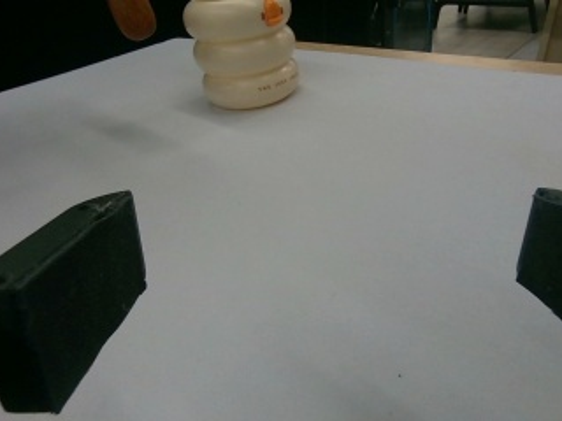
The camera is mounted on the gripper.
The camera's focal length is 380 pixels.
> What's the range from the camera to the pot @ (248, 60)? Use inches.
14.0 inches
> Where along the depth axis is the spot at pixel (369, 372), counting from the camera? Use inches.
5.8 inches
> Distance between the spot at pixel (34, 190) and the pot @ (248, 60) please
Use inches.
8.3 inches
> Estimate the real-world distance between the spot at pixel (78, 92) and the spot at pixel (369, 372). Use inches.
21.4 inches
> Along the viewing direction, how far away is the spot at pixel (376, 125)? Use inches.
12.5 inches
> What's the length of the vector from the spot at pixel (25, 104) to the spot at pixel (469, 27)? Use inches.
134.0 inches
